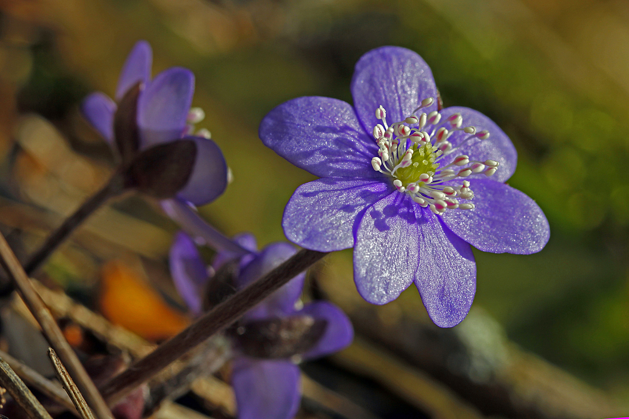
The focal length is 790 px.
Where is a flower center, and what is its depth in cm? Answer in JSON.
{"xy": [425, 158], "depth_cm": 7.4}
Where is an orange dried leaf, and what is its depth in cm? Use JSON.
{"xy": [137, 304], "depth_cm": 10.6}
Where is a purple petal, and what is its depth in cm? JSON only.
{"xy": [321, 137], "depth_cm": 7.1}
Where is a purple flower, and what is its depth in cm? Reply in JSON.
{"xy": [403, 184], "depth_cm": 7.3}
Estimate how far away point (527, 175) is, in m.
0.143
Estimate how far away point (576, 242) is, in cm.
14.2
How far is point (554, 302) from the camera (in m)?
0.134
